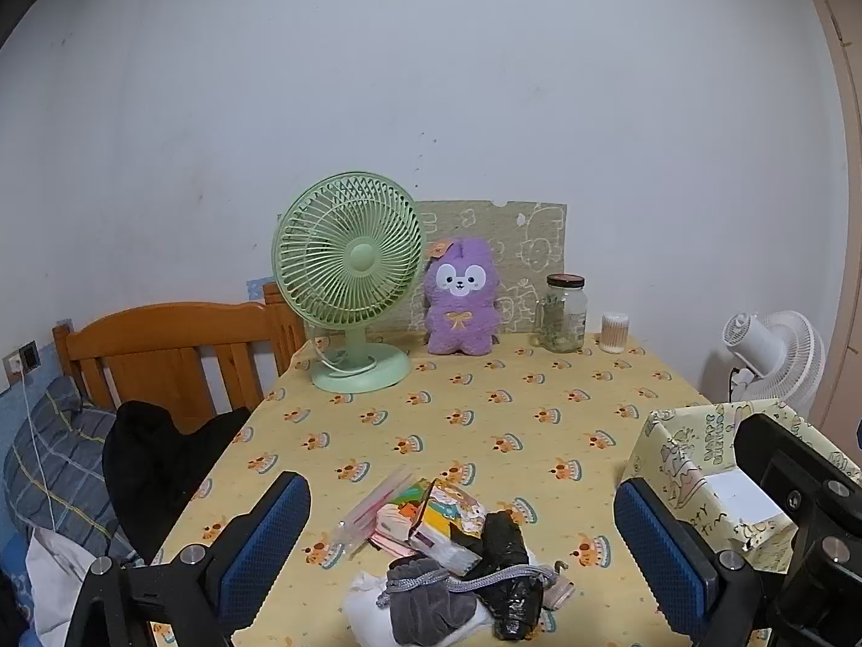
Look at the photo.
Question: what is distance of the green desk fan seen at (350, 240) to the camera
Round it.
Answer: 45 cm

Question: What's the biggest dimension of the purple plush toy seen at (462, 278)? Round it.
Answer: 22 cm

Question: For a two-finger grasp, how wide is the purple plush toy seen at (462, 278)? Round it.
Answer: 12 cm

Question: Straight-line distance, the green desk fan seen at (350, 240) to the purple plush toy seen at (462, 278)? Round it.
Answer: 27 cm

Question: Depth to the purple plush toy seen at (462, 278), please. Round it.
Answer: 68 cm

